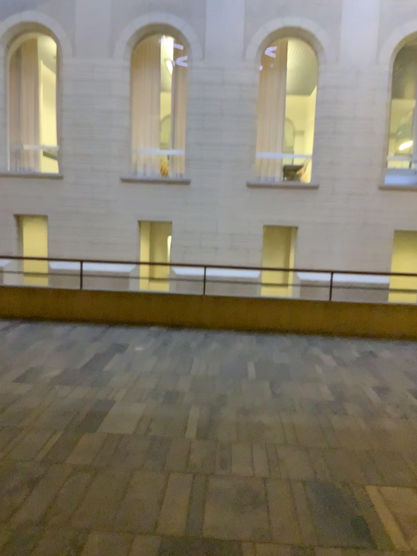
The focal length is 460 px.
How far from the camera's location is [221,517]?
7.96ft

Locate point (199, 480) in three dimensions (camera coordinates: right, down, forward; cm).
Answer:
(-5, 124, 277)

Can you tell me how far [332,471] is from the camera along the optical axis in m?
2.92

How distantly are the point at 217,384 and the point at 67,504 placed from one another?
208 centimetres

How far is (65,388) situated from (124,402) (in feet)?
1.98

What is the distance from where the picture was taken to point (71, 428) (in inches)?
132

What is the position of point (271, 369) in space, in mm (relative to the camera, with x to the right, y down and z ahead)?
(671, 1023, 4887)

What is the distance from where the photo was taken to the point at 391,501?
2.63 m

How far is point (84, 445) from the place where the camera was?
311 centimetres

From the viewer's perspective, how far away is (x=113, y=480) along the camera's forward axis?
8.94 feet

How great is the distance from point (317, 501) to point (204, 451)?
2.69 feet

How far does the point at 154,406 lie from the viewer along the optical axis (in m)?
3.81

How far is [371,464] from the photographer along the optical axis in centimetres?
303

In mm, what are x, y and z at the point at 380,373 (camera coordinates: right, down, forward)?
(1786, 1053, 4816)

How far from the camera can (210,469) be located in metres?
2.89
